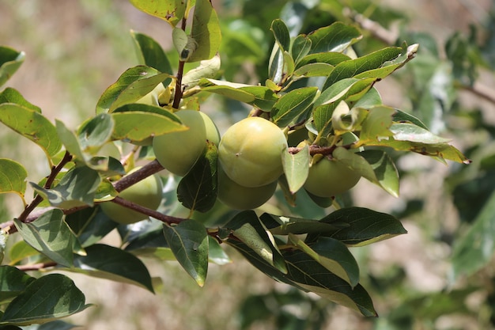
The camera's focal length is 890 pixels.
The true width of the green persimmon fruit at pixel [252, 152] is 56 millimeters.
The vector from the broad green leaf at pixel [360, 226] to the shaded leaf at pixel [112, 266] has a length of 258 millimeters.
